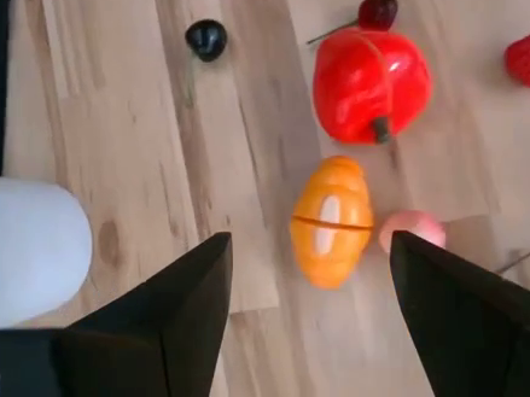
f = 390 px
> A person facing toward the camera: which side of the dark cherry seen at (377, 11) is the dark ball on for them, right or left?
Right.
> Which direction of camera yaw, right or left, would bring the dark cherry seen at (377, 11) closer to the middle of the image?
Right.
